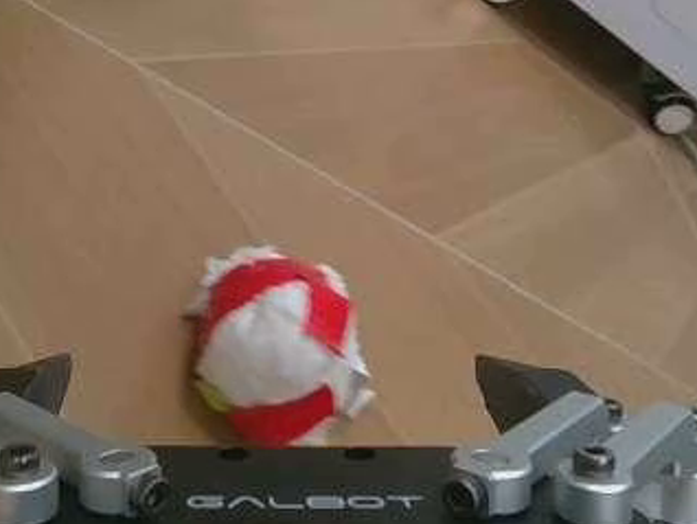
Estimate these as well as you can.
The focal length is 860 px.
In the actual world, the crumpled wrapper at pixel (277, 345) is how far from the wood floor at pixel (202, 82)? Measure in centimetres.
I get 19.9 cm.

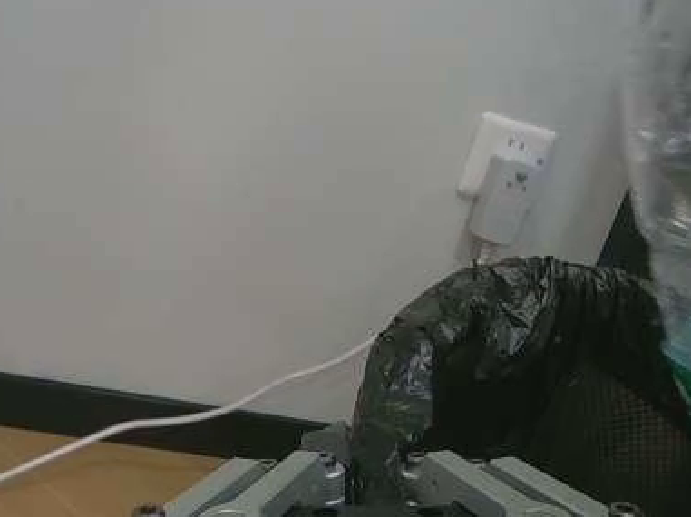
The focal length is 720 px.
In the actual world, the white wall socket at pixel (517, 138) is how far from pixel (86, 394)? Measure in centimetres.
I get 51.4 cm.

